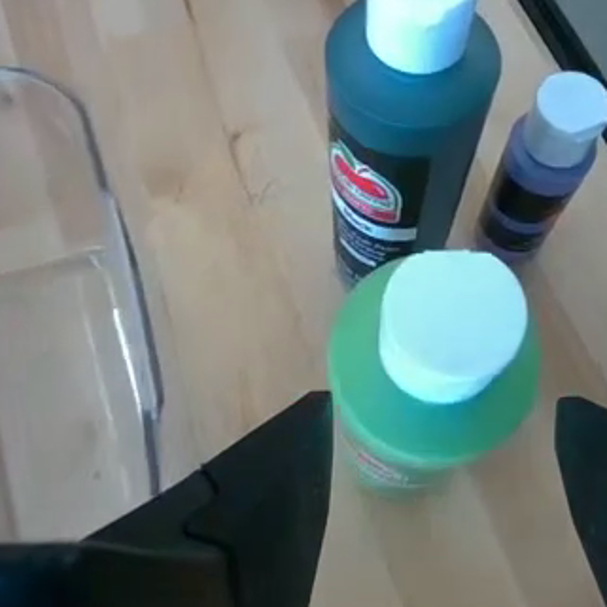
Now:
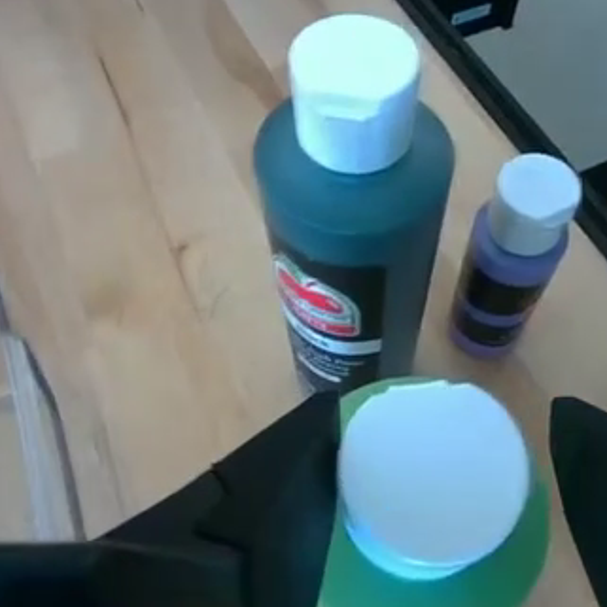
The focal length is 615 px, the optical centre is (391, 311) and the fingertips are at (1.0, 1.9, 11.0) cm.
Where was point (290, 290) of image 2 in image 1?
[342, 175]
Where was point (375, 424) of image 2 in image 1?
[410, 283]
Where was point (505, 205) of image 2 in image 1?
[541, 117]
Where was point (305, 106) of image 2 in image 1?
[376, 7]
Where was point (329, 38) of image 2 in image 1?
out of view
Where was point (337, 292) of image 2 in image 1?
[384, 179]
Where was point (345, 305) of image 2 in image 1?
[390, 192]
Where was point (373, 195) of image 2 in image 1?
[426, 94]
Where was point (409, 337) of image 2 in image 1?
[441, 233]
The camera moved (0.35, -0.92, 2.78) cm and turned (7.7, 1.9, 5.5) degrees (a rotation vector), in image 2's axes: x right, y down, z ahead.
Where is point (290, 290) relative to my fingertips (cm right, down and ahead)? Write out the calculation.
Match in image 1: (342, 175)
Lens distortion: small
Without the rotation = (342, 175) rotated by (-7.7, -1.9, -5.5) degrees = (314, 265)
Shift in y = 265 - 290 = -25 px
Pixels from centre = 265 - 311 = -46 px
Depth = (focal length * move down - pixels from centre * move ahead) / shift = (615 * (-0.92) - (-46) * 2.78) / (-25) = (-565.8 - (-127.88)) / (-25) = -437.92 / (-25) = 17.5 cm
Right of the camera = (x - centre x) * depth / focal length = (290 - 391) * 17.5 / 615 = -2.9 cm
Down from the camera = (y - centre y) * depth / focal length = (290 - 311) * 17.5 / 615 = -0.6 cm
Offset = (right, down, depth) - fingertips = (-2.9, -0.6, 17.5) - (1.0, 1.9, 11.0) = (-3.9, -2.5, 6.5) cm
Between the fingers? no
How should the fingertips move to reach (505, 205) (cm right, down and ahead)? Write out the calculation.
Match in image 1: (541, 117)
Lens distortion: small, but the shift is too small to rely on once the turn is undone
Depth ≈ 19.2 cm
Right of the camera = (x - centre x) * depth / focal length = (505 - 391) * 19.2 / 615 = 3.6 cm
Down from the camera = (y - centre y) * depth / focal length = (205 - 311) * 19.2 / 615 = -3.3 cm
Offset = (right, down, depth) - fingertips = (3.6, -3.3, 19.2) - (1.0, 1.9, 11.0) = (2.6, -5.2, 8.2) cm
Between the fingers? no
